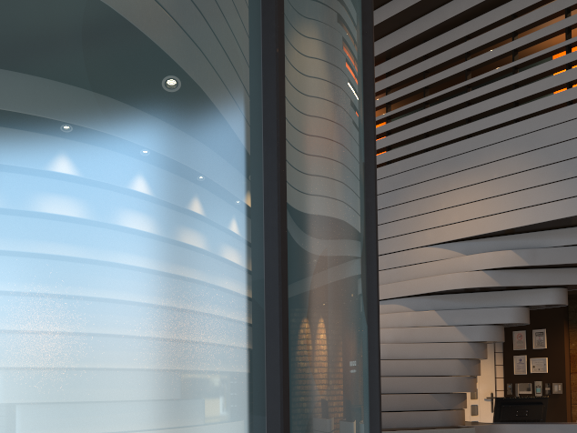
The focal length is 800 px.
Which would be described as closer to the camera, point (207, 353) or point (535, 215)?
point (207, 353)

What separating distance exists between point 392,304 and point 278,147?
8217mm

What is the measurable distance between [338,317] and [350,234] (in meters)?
0.19

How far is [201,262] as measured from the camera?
104 cm

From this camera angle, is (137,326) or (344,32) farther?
(344,32)

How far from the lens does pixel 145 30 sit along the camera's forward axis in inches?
40.2

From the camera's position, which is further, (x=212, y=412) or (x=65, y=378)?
(x=212, y=412)

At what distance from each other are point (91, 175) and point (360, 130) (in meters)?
0.90

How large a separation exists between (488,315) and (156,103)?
7.96 metres

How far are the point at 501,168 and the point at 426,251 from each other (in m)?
1.24

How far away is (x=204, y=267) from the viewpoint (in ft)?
3.41

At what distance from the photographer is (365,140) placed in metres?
1.80

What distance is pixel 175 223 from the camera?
1010 mm

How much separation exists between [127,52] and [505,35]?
815 centimetres

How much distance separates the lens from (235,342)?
107cm

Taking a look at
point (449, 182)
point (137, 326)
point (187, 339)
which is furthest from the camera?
point (449, 182)

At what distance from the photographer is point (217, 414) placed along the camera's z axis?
1.02 meters

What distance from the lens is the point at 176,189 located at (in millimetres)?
1021

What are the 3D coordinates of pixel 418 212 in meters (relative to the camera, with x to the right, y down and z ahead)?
(1.44, -0.03, 9.16)

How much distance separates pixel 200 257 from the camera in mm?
1036

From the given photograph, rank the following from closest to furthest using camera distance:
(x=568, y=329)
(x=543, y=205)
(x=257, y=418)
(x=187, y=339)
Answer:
(x=187, y=339) < (x=257, y=418) < (x=543, y=205) < (x=568, y=329)

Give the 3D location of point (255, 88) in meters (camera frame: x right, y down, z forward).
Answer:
(-0.05, -0.18, 1.20)

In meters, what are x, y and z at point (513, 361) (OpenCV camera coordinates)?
(3.17, 2.04, 11.31)
